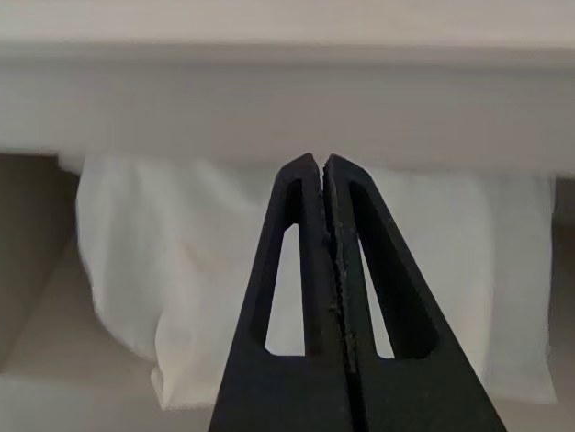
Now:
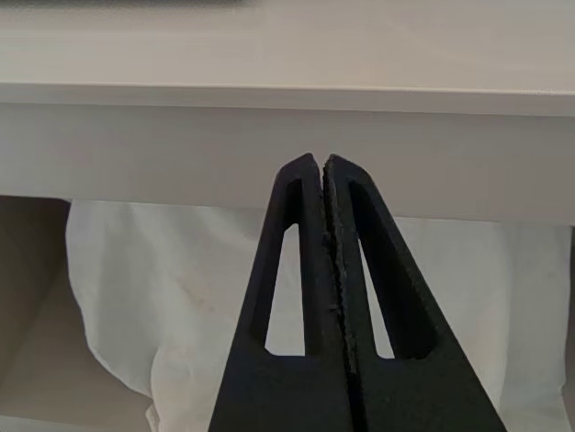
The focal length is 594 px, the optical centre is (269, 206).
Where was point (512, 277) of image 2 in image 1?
[496, 237]
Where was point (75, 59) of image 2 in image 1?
[95, 20]
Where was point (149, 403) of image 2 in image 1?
[153, 365]
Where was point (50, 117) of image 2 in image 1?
[72, 73]
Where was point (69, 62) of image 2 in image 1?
[90, 24]
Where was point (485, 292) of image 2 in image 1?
[470, 251]
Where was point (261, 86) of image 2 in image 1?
[263, 42]
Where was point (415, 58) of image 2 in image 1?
[401, 18]
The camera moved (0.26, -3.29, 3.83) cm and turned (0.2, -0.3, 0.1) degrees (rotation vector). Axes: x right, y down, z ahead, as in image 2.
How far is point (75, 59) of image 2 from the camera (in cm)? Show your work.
In image 1: (95, 20)
Lens distortion: small
Without the rotation = (95, 20) rotated by (-0.2, 0.3, -0.1) degrees = (98, 23)
Shift in y = 23 − 59 = -36 px
Pixels from centre = 23 − 206 = -183 px
Depth = (focal length × move down − pixels from centre × move ahead) / shift = (594 × (-3.29) − (-183) × 3.83) / (-36) = (-1954.26 − (-700.89)) / (-36) = -1253.37 / (-36) = 34.8 cm
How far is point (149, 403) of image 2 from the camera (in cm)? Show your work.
In image 1: (153, 365)
Lens distortion: small
Without the rotation = (153, 365) rotated by (-0.2, 0.3, -0.1) degrees = (156, 367)
Shift in y = 367 − 403 = -36 px
Pixels from centre = 367 − 206 = 161 px
Depth = (focal length × move down − pixels from centre × move ahead) / shift = (594 × (-3.29) − 161 × 3.83) / (-36) = (-1954.26 − 616.63) / (-36) = -2570.89 / (-36) = 71.4 cm
